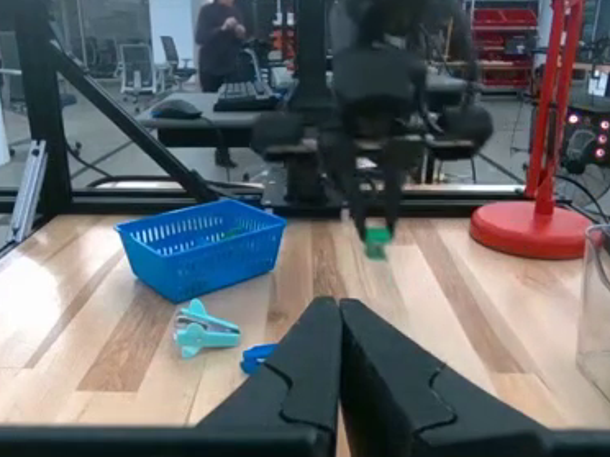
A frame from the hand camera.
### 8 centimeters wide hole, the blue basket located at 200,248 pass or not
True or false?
False

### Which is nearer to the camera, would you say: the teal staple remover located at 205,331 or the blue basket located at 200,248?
teal staple remover

